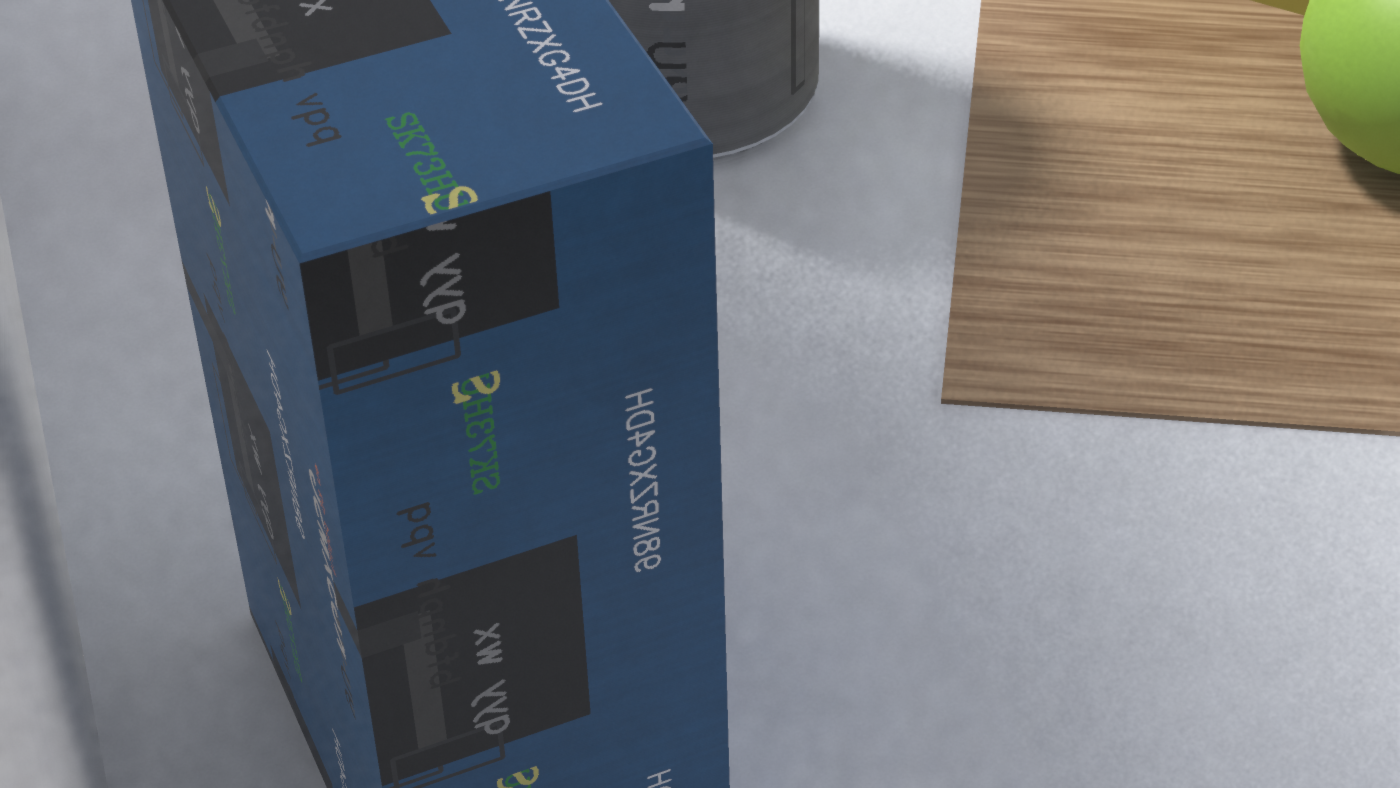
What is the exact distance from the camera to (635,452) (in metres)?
0.425

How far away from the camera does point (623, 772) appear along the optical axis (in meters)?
0.473

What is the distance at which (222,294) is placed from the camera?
454 millimetres

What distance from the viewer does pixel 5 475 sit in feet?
1.318

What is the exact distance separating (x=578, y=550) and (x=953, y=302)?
0.199 m

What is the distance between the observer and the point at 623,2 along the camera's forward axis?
0.620 metres

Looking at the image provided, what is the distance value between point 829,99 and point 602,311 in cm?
27.6

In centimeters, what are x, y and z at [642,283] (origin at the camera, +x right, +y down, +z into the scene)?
(-0.8, -1.6, 40.4)

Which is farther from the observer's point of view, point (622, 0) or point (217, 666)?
point (622, 0)

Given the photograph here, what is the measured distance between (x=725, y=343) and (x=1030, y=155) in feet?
0.307

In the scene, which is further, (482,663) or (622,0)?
(622,0)

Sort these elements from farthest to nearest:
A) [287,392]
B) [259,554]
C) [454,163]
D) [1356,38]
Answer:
[1356,38]
[259,554]
[287,392]
[454,163]

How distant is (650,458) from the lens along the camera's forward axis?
427 millimetres

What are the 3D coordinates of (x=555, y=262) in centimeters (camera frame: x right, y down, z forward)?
(-2.0, -1.8, 39.4)

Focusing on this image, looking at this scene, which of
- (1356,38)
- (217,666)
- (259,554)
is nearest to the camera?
(259,554)

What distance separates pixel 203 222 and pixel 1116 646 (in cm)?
19.8

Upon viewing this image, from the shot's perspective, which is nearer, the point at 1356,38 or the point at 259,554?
the point at 259,554

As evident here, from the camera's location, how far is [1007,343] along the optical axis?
603mm

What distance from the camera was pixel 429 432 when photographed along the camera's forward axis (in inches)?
15.94

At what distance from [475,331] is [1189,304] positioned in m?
0.255

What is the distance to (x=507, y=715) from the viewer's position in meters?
0.451

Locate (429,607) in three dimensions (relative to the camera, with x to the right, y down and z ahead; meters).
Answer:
(-0.041, 0.032, 0.428)
